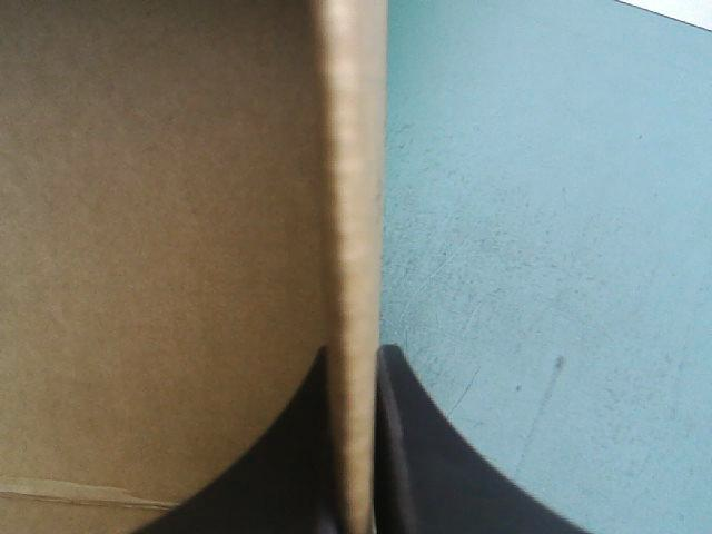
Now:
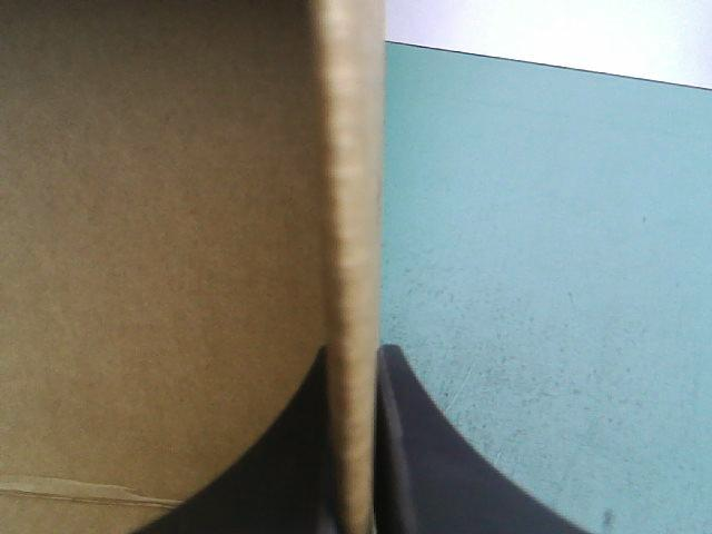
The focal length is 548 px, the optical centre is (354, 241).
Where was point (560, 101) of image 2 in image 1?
[587, 23]
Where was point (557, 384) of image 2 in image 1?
[539, 258]
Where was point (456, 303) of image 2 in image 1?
[465, 183]
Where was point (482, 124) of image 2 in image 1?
[513, 33]
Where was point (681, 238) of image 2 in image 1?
[668, 157]
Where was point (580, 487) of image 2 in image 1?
[542, 338]
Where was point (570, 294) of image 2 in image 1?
[563, 189]
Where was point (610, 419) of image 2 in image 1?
[576, 291]
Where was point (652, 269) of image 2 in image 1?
[637, 179]
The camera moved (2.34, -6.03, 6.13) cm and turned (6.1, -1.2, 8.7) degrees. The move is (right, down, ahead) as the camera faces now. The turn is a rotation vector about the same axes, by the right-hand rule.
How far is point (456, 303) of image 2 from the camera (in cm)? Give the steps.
Match in image 1: (465, 183)
Lens distortion: small
Without the rotation = (465, 183) rotated by (-6.1, 1.2, -8.7) degrees = (470, 224)
Parallax in y = 224 - 303 = -79 px
Pixels from centre = 224 - 241 = -17 px
Depth = (focal length × move down - pixels from centre × move ahead) / parallax = (548 × (-6.03) - (-17) × 6.13) / (-79) = (-3304.44 - (-104.21)) / (-79) = -3200.23 / (-79) = 40.5 cm
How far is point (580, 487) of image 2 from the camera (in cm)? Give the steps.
Match in image 1: (542, 338)
Lens distortion: small
Without the rotation = (542, 338) rotated by (-6.1, 1.2, -8.7) degrees = (577, 369)
Parallax in y = 369 - 487 = -118 px
Pixels from centre = 369 - 241 = 128 px
Depth = (focal length × move down - pixels from centre × move ahead) / parallax = (548 × (-6.03) - 128 × 6.13) / (-118) = (-3304.44 - 784.64) / (-118) = -4089.08 / (-118) = 34.7 cm
